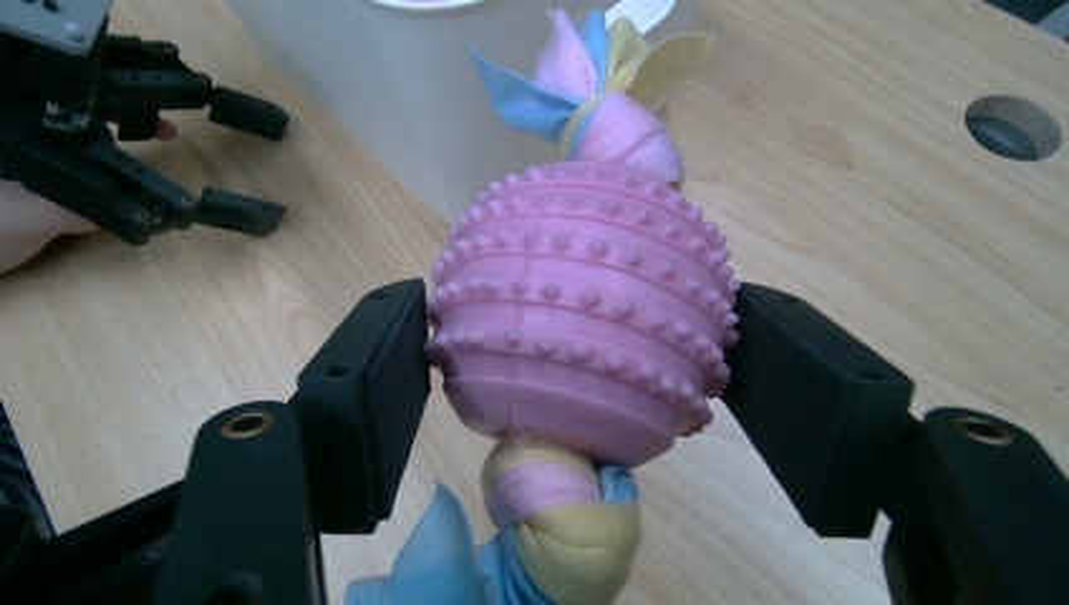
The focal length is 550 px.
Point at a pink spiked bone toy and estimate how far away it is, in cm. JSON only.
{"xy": [581, 303], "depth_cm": 7.8}
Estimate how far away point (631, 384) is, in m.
0.078
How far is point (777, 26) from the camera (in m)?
0.360
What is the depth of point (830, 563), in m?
0.223
